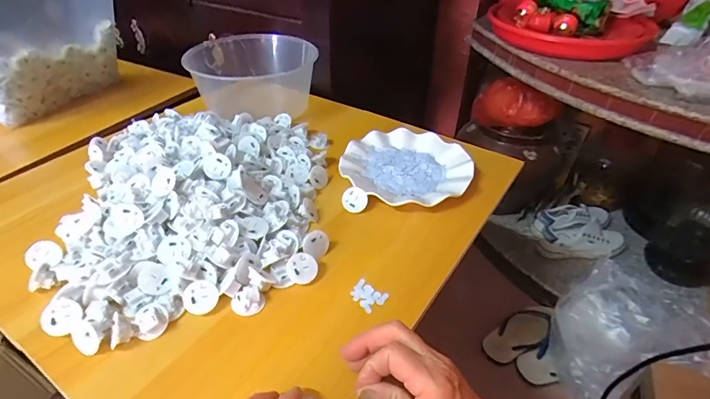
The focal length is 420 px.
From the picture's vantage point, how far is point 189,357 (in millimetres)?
379

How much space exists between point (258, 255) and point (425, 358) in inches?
8.56

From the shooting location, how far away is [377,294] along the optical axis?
1.442 feet

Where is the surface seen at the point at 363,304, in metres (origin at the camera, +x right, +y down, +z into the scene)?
(0.009, 0.108, 0.430)

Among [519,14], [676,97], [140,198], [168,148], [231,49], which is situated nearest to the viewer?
[140,198]

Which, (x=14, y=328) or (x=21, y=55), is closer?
(x=14, y=328)

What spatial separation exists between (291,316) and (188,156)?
0.959ft

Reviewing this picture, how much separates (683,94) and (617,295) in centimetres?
47.6

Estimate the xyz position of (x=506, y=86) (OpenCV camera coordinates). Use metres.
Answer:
(0.406, -0.304, 1.115)

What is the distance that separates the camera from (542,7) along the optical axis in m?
0.967

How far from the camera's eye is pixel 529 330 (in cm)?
101.5

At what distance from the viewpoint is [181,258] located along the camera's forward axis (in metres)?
0.435

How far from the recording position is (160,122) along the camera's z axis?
2.223ft

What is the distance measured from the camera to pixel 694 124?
68.5cm

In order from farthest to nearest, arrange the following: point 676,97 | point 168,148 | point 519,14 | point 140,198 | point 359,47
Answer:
point 359,47
point 519,14
point 676,97
point 168,148
point 140,198

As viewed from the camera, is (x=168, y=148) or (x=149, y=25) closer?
(x=168, y=148)

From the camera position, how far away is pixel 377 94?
1426mm

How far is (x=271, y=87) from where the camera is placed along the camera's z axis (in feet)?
2.748

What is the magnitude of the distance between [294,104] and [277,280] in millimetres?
493

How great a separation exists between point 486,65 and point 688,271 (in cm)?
74.4

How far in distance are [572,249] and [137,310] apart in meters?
1.067

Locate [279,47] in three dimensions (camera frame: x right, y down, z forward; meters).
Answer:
(-0.147, -0.297, 0.812)

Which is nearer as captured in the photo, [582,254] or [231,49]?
[231,49]
